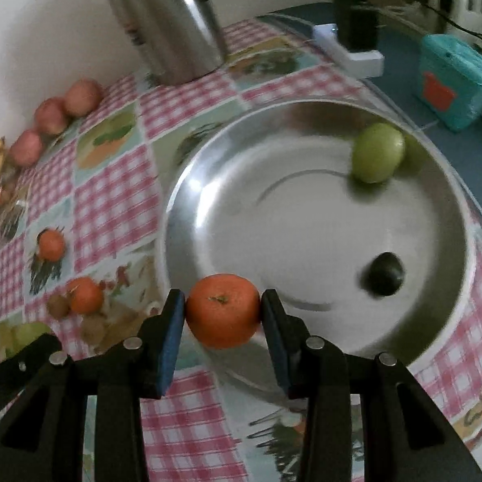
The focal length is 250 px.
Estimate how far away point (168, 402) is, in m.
0.160
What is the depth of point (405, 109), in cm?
18.9
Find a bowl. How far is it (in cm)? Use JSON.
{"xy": [180, 196], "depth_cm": 19.4}
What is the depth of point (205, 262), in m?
0.192
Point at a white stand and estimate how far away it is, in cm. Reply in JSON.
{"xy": [348, 54], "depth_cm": 20.6}
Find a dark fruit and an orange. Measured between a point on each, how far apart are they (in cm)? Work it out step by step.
Dark fruit: at (384, 273), depth ~ 13.2 cm
Orange: at (223, 314), depth ~ 10.8 cm
Offset across the image ~ 10.3 cm
Depth offset = 13.2 - 10.8 = 2.4 cm
Straight-line distance = sqrt(offset across the image**2 + depth offset**2) = sqrt(10.3**2 + 2.4**2) = 10.6 cm
